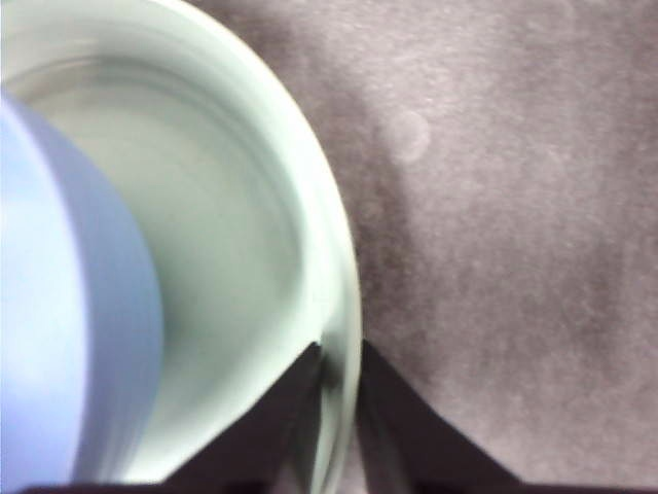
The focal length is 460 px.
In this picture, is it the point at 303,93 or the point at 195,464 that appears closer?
the point at 195,464

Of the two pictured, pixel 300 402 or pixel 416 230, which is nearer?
pixel 300 402

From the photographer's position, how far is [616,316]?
0.381 ft

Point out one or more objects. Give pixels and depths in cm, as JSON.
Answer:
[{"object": "bowl", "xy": [63, 308], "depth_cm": 14.6}]

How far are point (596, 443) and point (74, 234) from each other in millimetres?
128

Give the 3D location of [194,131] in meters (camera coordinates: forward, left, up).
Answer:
(0.138, 0.042, 0.034)

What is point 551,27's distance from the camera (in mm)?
126

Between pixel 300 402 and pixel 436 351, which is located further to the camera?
pixel 436 351

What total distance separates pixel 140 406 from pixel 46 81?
11.0cm

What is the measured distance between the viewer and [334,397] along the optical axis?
11.0 centimetres

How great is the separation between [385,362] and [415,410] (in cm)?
2.2

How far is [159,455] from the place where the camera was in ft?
0.449

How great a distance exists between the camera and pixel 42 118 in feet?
0.337

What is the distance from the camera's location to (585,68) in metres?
0.123

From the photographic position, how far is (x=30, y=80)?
154mm

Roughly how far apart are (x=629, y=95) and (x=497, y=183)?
39 mm

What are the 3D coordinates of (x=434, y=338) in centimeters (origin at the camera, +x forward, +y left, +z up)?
(12.7, -2.7, -2.5)

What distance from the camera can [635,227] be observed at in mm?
117
